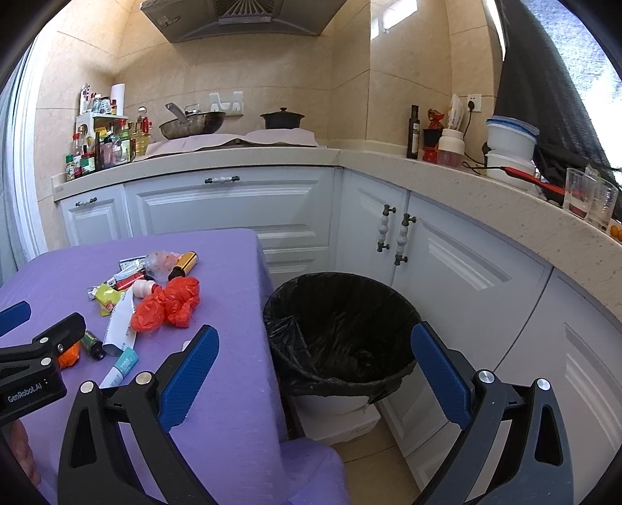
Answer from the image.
**Question:** depth of the point at (423,129)
Tell me briefly.
**Answer:** The depth at the point at (423,129) is 32.7 inches.

**Question:** Which one is farther, camera-wise: the point at (247,406) or the point at (407,425)? Use a full sentence.
**Answer:** Of the point at (247,406) and the point at (407,425), the one with the larger depth is the point at (407,425).

**Question:** Between the point at (118,214) and the point at (474,275), which is further from where the shot was taken? Use a full sentence.
**Answer:** As for the point at (474,275) and the point at (118,214), the farther away is the point at (118,214).

